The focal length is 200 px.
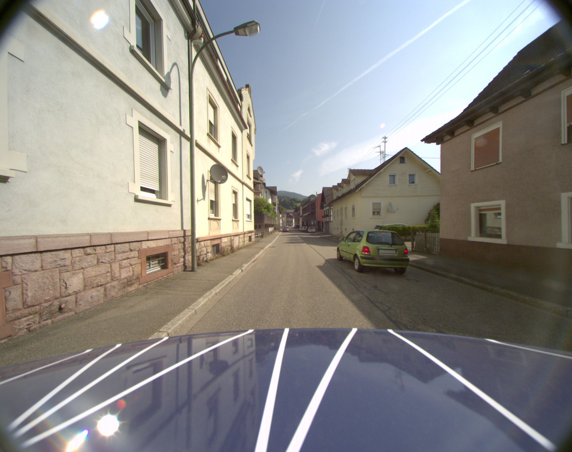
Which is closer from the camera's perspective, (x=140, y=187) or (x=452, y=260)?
(x=140, y=187)

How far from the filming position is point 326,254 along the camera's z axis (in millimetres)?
11841

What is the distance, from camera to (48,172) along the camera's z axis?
9.68ft

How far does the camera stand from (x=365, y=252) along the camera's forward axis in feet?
20.3

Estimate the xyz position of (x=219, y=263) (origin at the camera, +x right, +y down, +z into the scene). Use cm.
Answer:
(-293, 152, 868)

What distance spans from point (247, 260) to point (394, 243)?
6.39 meters

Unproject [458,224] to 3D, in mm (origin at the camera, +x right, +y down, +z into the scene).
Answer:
(7238, -177, 8499)

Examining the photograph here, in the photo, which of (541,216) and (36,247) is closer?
(36,247)

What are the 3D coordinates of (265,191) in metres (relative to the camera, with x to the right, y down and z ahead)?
(-5.49, -9.52, 51.54)

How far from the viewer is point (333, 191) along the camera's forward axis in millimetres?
32029

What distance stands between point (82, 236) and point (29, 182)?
40.4 inches

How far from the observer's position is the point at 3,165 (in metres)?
2.50

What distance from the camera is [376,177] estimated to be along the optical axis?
19.6 m

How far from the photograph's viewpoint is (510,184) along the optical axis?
6.46 meters

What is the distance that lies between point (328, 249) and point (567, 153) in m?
10.9

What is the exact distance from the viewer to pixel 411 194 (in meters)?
19.7

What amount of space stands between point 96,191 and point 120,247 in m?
1.14

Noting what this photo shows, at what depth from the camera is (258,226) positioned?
31.8 meters

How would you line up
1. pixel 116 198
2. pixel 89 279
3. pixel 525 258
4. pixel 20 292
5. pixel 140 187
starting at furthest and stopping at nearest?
pixel 525 258, pixel 140 187, pixel 116 198, pixel 89 279, pixel 20 292

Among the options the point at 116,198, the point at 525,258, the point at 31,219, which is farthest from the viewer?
the point at 525,258

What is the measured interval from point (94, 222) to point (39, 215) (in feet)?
2.55

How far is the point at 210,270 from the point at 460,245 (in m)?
10.1
